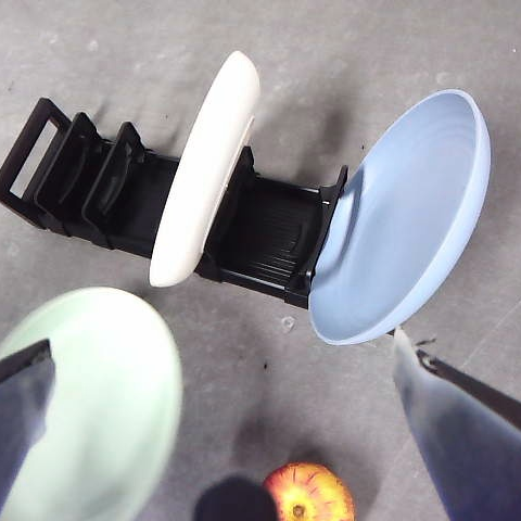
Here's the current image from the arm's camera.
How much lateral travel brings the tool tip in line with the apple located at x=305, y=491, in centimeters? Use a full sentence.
The lateral move that lines the hand up with the apple located at x=305, y=491 is 5.3 cm to the right.
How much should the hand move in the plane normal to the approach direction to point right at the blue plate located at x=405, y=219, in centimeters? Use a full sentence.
It's 13.3 cm to the right and 3.4 cm down in the gripper's frame.
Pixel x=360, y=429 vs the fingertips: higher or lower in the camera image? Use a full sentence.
Pixel x=360, y=429 is lower in the camera image.
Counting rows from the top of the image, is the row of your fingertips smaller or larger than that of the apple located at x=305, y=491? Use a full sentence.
The row number is smaller for the fingertips.
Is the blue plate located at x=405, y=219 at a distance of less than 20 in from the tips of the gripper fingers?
Yes.
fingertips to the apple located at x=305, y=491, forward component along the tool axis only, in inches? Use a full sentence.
The fingertips would draw level with the apple located at x=305, y=491 after a forward move of 5.7 in.
